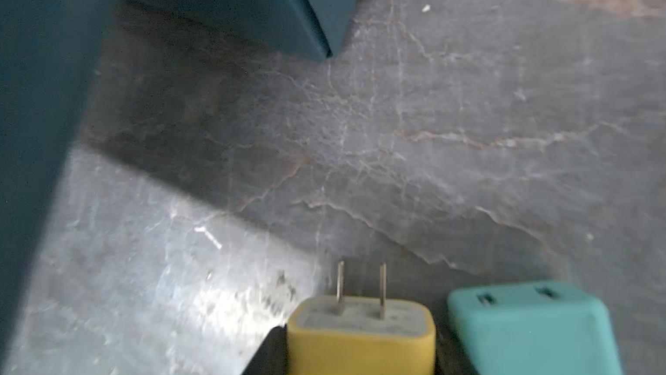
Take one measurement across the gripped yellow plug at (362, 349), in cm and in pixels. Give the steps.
Real size ≈ 3.9 cm
Edges: (287, 349), (435, 349)
Apparent size = 435 − 287 = 148 px
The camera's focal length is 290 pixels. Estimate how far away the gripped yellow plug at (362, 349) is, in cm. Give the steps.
Depth = focal length × real size / apparent size = 290 × 3.9 / 148 = 7.6 cm
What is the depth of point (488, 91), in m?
0.109
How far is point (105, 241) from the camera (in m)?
0.128
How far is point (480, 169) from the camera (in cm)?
10.8
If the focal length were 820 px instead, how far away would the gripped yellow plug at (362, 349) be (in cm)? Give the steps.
Depth = focal length × real size / apparent size = 820 × 3.9 / 148 = 21.6 cm
